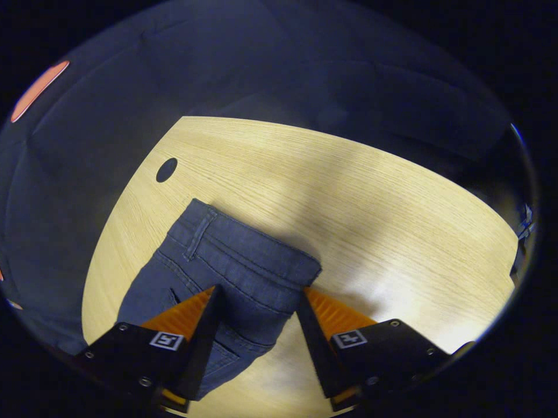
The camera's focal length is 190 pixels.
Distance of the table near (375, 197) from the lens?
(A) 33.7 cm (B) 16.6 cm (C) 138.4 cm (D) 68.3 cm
(B) 16.6 cm
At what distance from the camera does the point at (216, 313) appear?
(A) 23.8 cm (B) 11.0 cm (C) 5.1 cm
(B) 11.0 cm
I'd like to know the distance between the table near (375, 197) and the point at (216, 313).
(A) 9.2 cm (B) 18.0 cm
(B) 18.0 cm
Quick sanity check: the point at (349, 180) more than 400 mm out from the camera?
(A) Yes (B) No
(B) No
